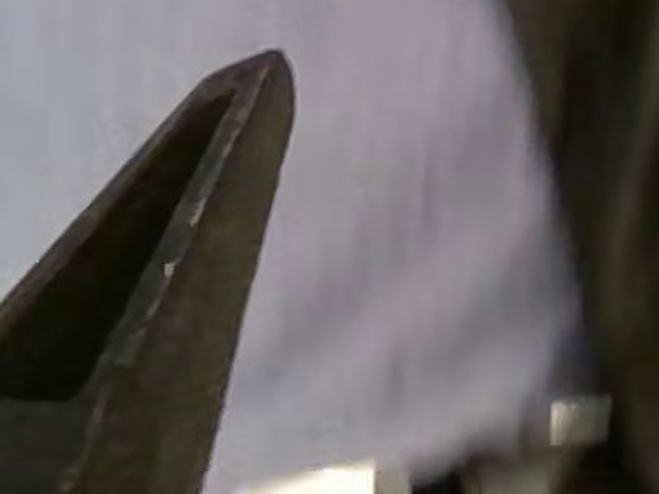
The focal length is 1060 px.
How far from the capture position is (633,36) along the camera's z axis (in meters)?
0.21

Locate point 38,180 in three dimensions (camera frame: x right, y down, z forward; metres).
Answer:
(-0.048, -0.012, 0.194)

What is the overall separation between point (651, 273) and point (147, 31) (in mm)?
123

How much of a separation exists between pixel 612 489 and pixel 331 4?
15.7cm

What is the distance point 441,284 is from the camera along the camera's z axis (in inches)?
8.62

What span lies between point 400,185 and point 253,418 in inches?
2.45

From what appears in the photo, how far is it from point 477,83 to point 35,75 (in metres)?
0.08

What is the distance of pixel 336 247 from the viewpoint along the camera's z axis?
0.700ft

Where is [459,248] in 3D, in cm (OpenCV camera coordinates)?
(2.6, 0.0, 21.6)

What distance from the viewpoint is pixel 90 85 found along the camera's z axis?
188 millimetres

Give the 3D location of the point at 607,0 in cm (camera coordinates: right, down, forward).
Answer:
(5.4, -4.9, 20.2)

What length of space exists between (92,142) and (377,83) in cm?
5.0

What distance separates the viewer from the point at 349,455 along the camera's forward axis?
0.26m

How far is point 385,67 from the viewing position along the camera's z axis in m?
0.20

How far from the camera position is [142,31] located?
0.608ft

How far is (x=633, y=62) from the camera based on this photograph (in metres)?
0.21

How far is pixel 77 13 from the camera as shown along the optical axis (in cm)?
18.2
